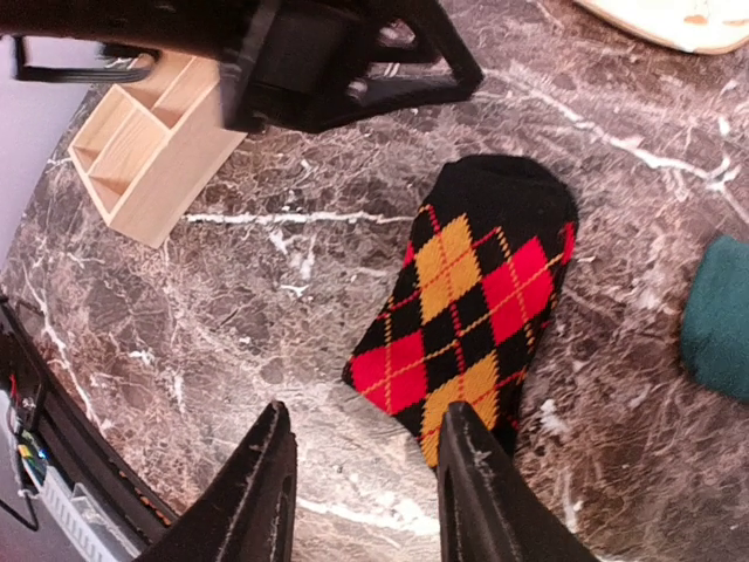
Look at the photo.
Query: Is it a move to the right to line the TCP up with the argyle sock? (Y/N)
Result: Y.
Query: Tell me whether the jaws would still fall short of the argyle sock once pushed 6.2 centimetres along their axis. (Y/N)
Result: Y.
